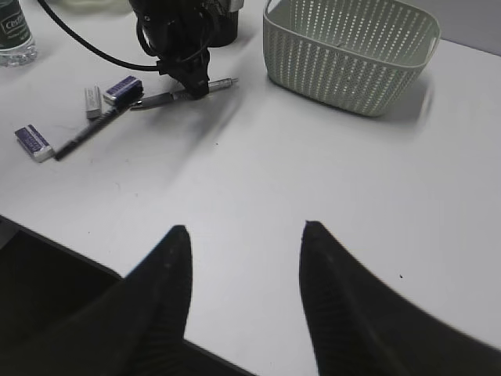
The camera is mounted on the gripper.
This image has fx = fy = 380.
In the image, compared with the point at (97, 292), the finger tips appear higher.
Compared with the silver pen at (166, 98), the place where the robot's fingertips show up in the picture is lower.
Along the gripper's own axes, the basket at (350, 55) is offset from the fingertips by 4.6 in to the right, 0.7 in up and 13.2 in forward.
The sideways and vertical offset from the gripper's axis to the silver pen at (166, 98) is 3.8 in to the left and 1.5 in down.
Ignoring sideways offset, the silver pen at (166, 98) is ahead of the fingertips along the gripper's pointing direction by 14.9 in.
